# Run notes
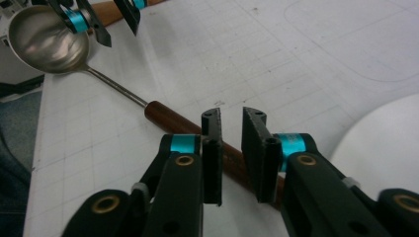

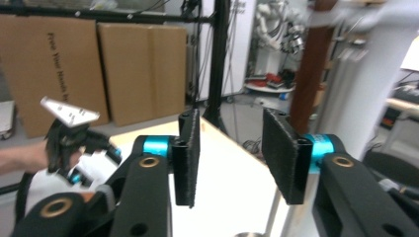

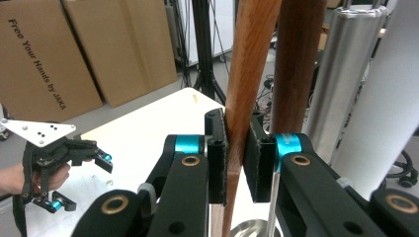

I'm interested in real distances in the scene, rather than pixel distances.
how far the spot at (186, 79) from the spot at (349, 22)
1512 millimetres
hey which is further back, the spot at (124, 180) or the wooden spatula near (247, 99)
the spot at (124, 180)
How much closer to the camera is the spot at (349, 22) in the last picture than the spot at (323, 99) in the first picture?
69 millimetres
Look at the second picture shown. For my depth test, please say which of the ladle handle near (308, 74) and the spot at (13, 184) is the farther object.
the spot at (13, 184)
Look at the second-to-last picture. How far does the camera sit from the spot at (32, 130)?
1794 millimetres
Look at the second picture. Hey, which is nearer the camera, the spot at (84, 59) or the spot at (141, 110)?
the spot at (84, 59)
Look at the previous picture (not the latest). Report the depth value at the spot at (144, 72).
2051 millimetres
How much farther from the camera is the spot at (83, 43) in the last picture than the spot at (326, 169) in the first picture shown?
1633 millimetres
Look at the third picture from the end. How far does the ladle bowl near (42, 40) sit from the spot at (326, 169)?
299 millimetres
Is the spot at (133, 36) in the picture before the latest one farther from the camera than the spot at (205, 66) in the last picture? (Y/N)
Y
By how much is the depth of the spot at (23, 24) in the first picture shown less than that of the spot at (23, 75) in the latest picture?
1382 millimetres
